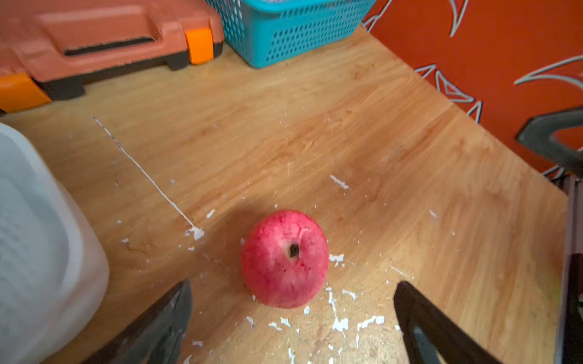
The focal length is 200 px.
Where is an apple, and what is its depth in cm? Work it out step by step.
Position in the image: (284, 255)
Endpoints: (241, 259), (328, 259)
Apparent size = 328 − 241 = 87 px
Actual size ≈ 6.5 cm
Distance = focal length × actual size ÷ apparent size = 200 × 6.5 ÷ 87 = 14.9 cm
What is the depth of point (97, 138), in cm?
21.4
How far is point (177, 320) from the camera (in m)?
0.09
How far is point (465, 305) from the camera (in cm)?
23.0
